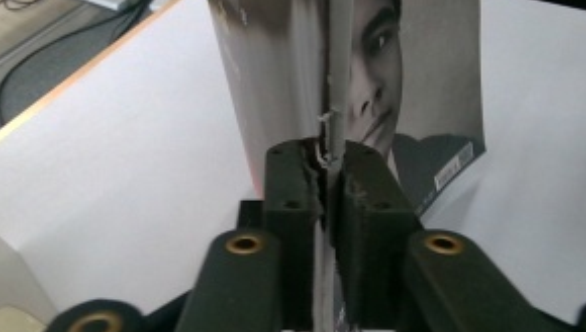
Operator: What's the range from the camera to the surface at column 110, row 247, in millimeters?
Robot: 307 mm
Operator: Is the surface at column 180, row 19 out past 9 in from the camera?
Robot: Yep
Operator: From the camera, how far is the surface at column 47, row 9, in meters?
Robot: 1.822 m
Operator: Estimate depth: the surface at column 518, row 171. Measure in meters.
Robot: 0.319 m
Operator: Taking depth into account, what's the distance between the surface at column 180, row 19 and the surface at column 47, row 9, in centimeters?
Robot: 167.8 cm
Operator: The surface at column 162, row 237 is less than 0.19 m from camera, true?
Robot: Nope
